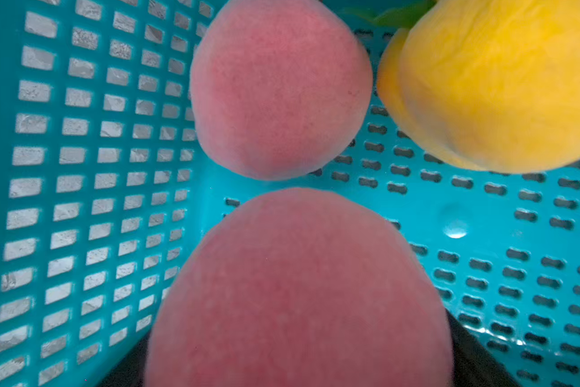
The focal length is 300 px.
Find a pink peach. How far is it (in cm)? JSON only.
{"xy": [295, 318], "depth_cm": 6.3}
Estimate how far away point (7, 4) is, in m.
0.094
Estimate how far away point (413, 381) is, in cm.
6.4
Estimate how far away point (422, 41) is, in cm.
9.0
